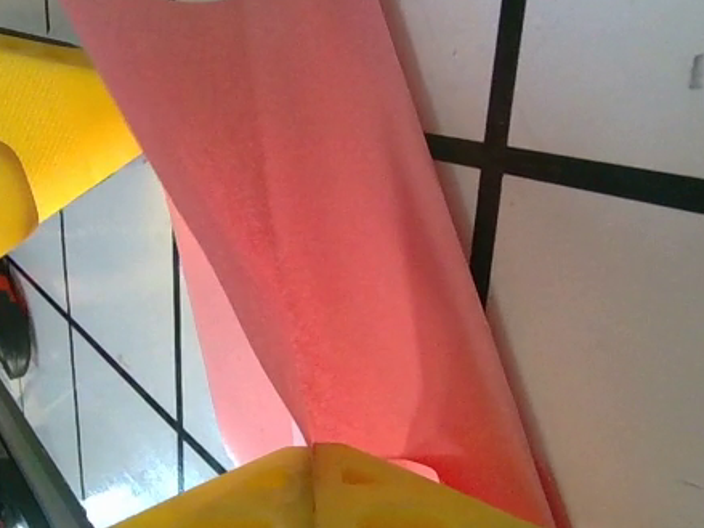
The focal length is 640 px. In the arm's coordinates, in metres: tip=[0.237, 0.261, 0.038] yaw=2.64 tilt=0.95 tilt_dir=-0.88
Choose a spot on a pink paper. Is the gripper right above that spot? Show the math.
Pink paper: at (263, 101)
Where the gripper would land: (416, 436)
Offset right in the picture ≈ -0.033 m
Offset up in the picture ≈ 0.057 m
Picture right, in the arm's axes = (cos(yaw), sin(yaw)) = (cos(2.64), sin(2.64)) = (-0.877, 0.481)
Picture up, in the arm's axes = (-sin(yaw), cos(yaw)) = (-0.481, -0.877)
Move = offset right × picture right + offset up × picture up = -0.033 × (-0.877, 0.481) + 0.057 × (-0.481, -0.877) = (0.002, -0.066) m
Target = tip + move = (0.237, 0.261) + (0.002, -0.066) = (0.239, 0.195) m
Distance to move = √(0.002² + (-0.066)²) = 0.066 m
Lined up (within 0.02 m)? 0.066 ≥ 0.02, so no
